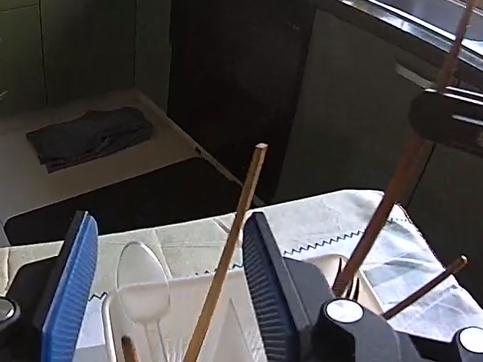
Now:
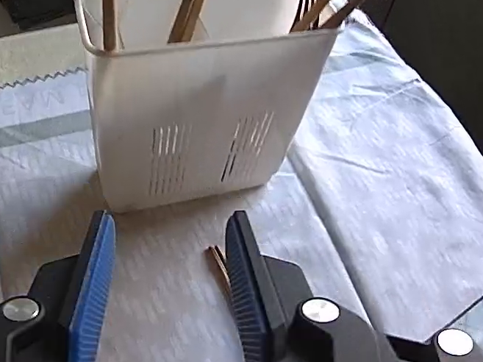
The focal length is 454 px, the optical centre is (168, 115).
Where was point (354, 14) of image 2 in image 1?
[392, 215]
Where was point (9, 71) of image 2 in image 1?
hidden
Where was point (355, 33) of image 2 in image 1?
[392, 237]
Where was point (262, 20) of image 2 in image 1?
hidden
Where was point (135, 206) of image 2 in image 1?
out of view
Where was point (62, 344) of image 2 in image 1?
on the gripper
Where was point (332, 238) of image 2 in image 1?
out of view
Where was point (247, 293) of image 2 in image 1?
on the gripper
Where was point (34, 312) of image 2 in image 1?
on the gripper
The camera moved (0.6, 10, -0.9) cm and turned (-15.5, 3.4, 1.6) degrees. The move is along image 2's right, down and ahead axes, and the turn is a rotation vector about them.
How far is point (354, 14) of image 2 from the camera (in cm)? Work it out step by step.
Match in image 1: (392, 215)
Lens distortion: too large to triangulate
Depth ≈ 53.2 cm
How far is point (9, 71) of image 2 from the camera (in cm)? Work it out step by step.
Match in image 1: hidden, so can't triangulate
Depth ≈ 42.0 cm
